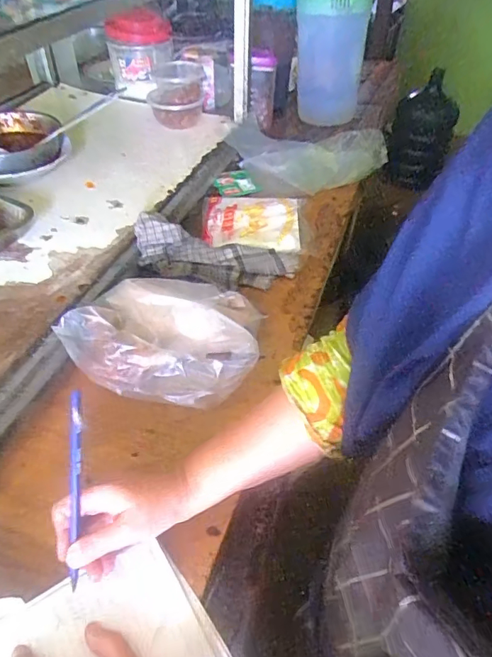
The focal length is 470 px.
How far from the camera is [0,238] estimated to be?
65.0 centimetres

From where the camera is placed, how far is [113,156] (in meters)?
0.850

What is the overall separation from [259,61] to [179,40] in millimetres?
268

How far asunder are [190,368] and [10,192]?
435 mm

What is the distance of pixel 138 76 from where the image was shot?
1028 millimetres

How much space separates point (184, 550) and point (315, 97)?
1.125 meters

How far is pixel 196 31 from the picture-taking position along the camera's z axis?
3.596 feet

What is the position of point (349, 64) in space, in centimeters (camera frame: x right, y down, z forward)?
(25.6, -65.6, 116.5)

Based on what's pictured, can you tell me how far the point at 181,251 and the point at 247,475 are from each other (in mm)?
366

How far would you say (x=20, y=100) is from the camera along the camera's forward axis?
98.8cm

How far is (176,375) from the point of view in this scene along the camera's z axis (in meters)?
0.519

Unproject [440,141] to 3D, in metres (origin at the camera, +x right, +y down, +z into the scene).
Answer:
(0.846, -0.812, 2.038)

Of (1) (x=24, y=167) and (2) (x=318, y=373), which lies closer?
(2) (x=318, y=373)

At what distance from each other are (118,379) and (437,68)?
1.991 m

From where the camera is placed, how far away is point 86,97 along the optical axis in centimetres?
104.2

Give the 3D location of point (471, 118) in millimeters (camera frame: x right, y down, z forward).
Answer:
(999, -927, 2075)

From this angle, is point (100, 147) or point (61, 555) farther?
point (100, 147)

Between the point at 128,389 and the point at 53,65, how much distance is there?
84.0 centimetres

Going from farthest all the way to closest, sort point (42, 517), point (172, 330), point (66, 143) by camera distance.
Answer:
point (66, 143) > point (172, 330) > point (42, 517)

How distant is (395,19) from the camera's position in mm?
1972

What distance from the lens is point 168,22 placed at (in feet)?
3.224

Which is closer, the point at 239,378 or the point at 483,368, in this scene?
the point at 483,368

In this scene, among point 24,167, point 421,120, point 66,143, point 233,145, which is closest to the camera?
point 24,167
